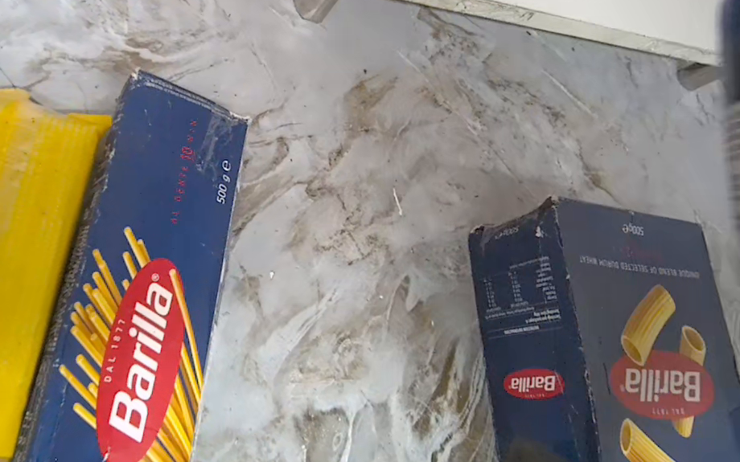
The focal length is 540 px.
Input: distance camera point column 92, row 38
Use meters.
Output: 0.281 m
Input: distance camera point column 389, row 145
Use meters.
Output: 0.391 m
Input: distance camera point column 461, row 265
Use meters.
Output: 0.400 m
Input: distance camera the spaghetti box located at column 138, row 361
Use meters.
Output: 0.225 m
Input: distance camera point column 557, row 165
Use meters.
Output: 0.490 m
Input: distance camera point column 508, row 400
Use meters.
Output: 0.370 m
